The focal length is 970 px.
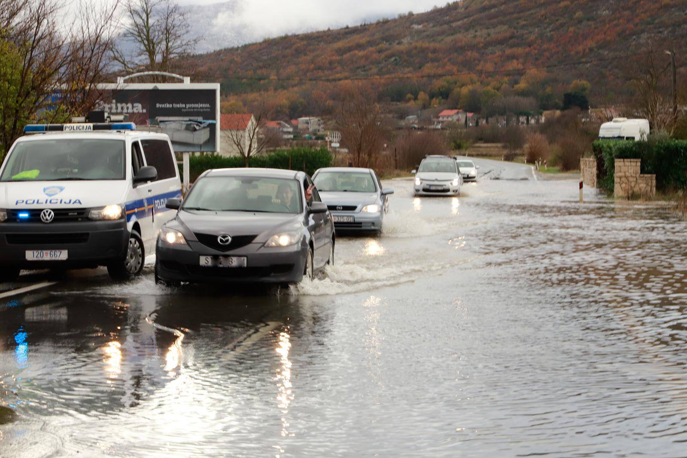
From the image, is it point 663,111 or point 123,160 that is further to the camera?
point 663,111

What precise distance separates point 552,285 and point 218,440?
7.80m

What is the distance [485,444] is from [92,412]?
7.88 feet

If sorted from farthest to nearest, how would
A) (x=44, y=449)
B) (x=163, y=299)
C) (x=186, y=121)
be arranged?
(x=186, y=121) → (x=163, y=299) → (x=44, y=449)

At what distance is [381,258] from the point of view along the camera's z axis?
15.7m

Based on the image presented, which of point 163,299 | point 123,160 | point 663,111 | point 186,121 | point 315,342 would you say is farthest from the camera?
point 663,111

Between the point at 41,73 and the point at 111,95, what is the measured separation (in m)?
7.67

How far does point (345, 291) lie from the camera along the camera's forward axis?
11734 millimetres

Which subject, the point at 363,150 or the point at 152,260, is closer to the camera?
the point at 152,260

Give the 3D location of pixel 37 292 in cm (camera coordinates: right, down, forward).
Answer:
(-361, 76, 1151)

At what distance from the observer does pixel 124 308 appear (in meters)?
10.3

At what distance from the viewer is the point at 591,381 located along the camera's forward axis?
693 cm

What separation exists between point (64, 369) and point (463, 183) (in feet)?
153

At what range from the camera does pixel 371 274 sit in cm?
1336

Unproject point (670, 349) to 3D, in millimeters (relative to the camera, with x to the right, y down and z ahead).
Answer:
(2748, 1009, 8180)

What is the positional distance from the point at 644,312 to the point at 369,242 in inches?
361

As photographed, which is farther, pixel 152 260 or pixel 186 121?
pixel 186 121

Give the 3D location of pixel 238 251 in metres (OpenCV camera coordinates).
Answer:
(-1.16, 0.25, 10.81)

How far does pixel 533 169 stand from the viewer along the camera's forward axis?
7675cm

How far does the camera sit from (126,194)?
41.0 ft

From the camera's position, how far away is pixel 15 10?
20406mm

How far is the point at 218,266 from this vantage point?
10789mm

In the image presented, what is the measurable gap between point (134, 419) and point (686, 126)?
39.4 m
